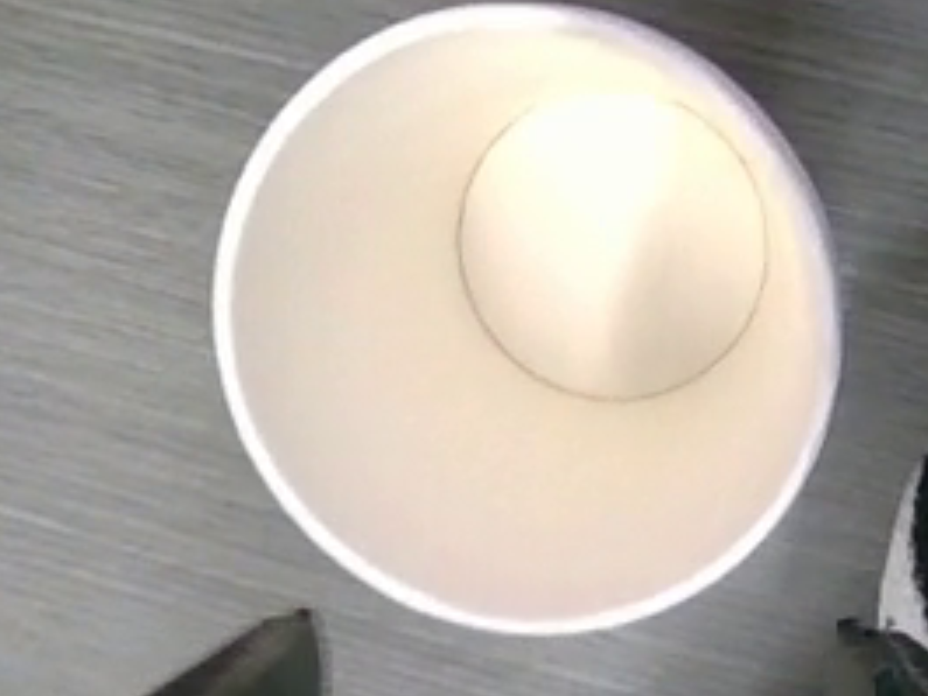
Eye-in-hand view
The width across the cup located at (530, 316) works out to 8.6 centimeters.
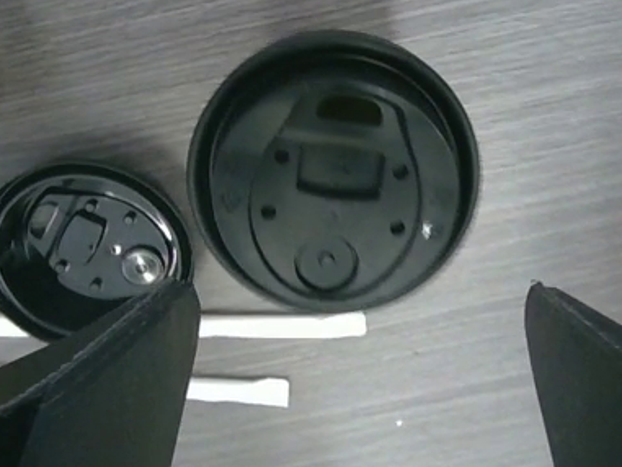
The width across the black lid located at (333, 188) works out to 8.5 centimeters.
